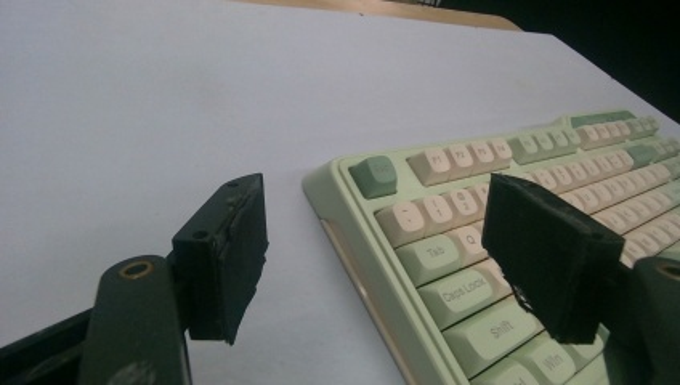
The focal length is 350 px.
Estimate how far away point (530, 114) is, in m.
0.354
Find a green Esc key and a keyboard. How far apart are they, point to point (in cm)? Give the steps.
Green Esc key: at (374, 172), depth ≈ 16.4 cm
Keyboard: at (398, 199), depth ≈ 17.1 cm
Offset in the image plane ≈ 1.8 cm
Depth offset = 17.1 − 16.4 = 0.7 cm
Straight-line distance = √(offset in the image plane² + depth offset²) = √(1.8² + 0.7²) = 1.9 cm
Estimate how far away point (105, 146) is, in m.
0.176
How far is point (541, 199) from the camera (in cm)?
8.3
